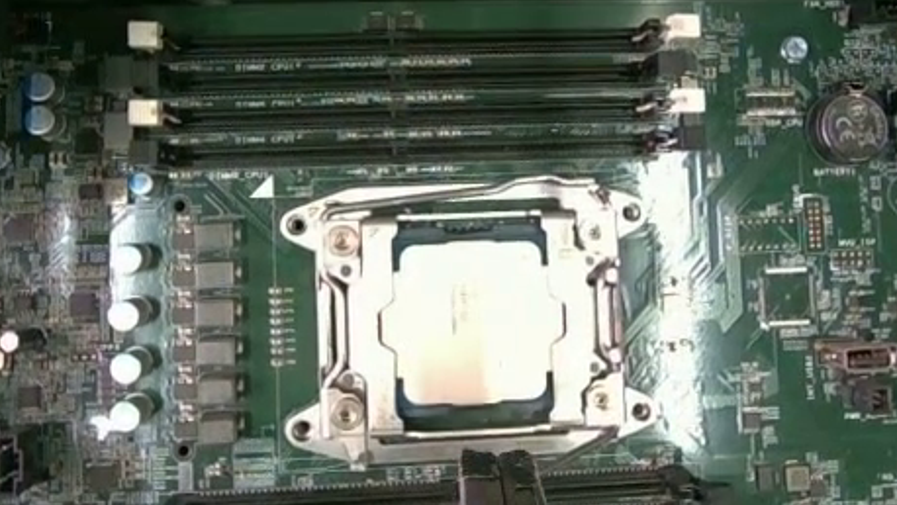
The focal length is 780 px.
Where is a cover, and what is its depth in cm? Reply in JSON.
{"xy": [604, 347], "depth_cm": 21.3}
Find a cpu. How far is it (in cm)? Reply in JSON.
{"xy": [472, 321], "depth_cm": 20.8}
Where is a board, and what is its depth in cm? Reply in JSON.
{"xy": [766, 484], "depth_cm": 21.8}
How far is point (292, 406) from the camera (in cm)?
21.1
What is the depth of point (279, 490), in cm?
20.8
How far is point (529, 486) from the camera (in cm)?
13.8
